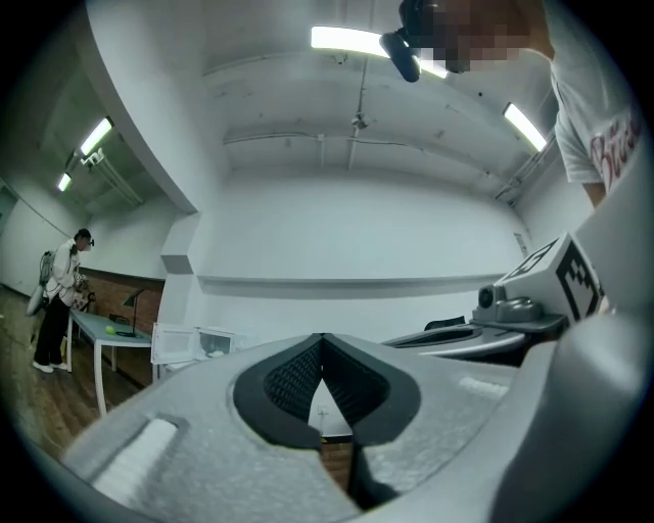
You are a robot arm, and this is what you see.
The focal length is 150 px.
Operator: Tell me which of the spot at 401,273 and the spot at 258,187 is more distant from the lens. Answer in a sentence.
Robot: The spot at 258,187 is the more distant one.
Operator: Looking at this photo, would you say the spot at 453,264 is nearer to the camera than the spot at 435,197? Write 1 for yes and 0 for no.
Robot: 1
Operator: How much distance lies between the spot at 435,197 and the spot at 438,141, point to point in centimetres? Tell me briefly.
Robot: Somewhere around 88 cm.
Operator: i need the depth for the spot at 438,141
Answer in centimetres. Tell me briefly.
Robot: Looks like 163 cm.
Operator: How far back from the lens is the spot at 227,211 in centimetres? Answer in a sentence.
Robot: The camera is 161 cm from the spot at 227,211.
